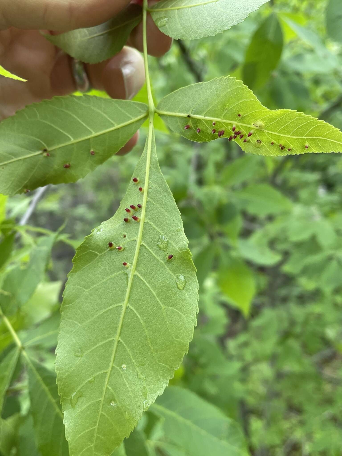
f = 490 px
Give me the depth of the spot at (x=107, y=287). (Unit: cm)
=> 11 cm
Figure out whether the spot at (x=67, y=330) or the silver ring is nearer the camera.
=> The spot at (x=67, y=330)
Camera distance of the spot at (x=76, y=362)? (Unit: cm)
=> 10 cm
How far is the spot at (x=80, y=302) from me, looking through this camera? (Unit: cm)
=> 11 cm
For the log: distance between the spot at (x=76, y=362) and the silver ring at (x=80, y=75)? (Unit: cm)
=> 11 cm
